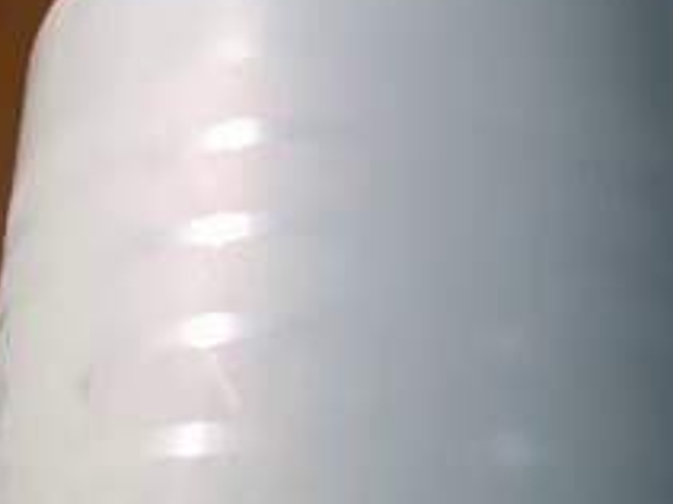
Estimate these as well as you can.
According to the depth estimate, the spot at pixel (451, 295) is 3.0 inches from the camera.
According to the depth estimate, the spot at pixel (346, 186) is 3.1 inches from the camera.
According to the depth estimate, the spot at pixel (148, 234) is 3.2 inches from the camera.
